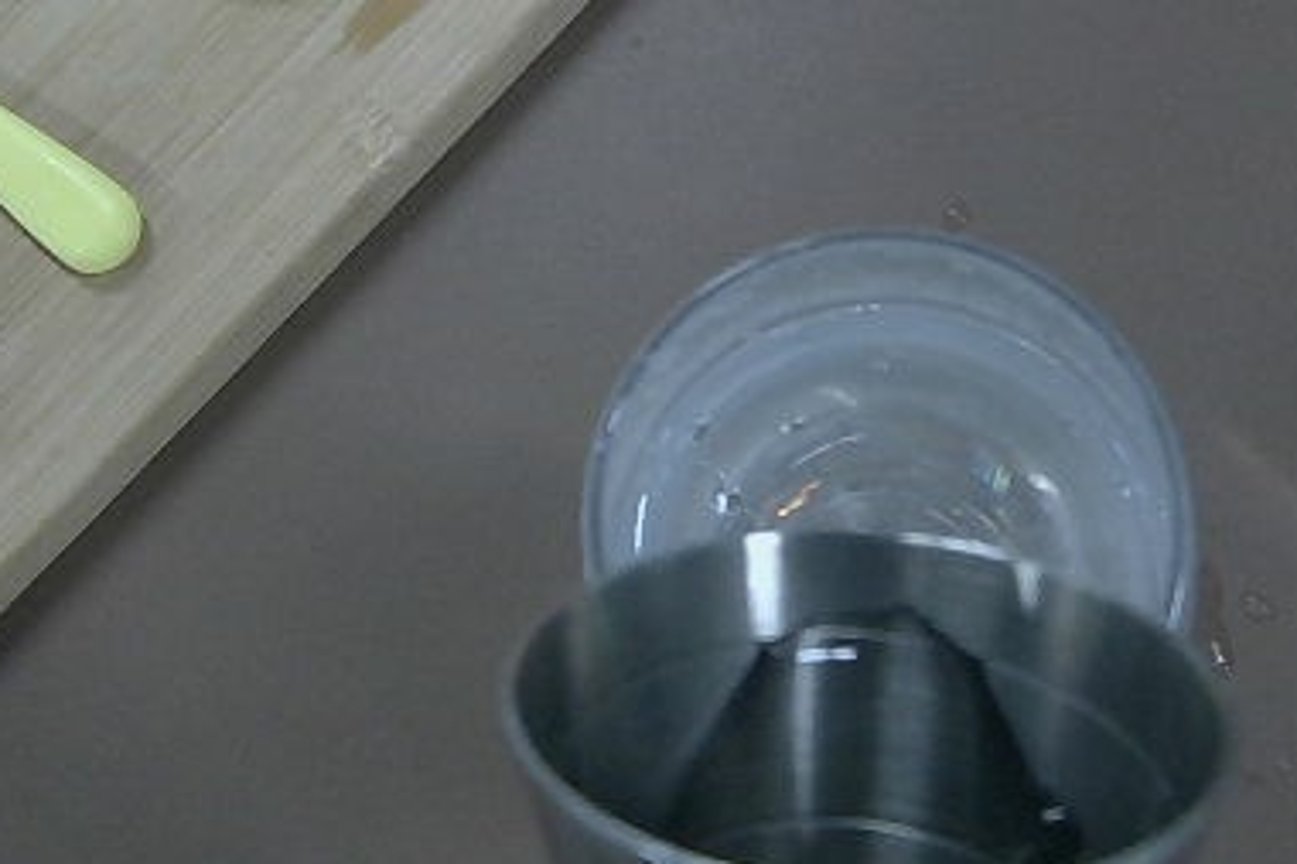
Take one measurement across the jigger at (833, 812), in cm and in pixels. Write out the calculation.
Real span ≈ 6.1 cm
Edge pixels: (540, 812), (1206, 812)
Span in pixels = 1206 - 540 = 666 px
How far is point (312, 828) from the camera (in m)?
0.355
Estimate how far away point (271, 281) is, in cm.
37.7
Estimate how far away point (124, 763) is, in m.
0.364
